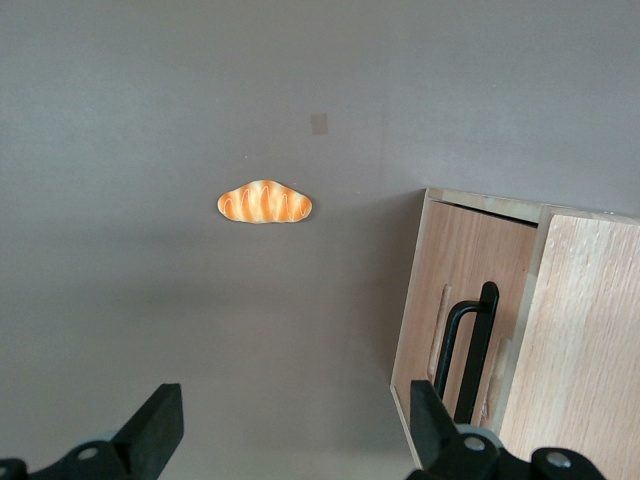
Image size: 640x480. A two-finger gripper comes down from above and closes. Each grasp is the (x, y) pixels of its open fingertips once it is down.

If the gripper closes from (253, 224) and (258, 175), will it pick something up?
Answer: Yes

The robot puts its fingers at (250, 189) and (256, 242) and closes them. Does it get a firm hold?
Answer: No

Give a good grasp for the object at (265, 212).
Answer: [[265, 173], [266, 226]]

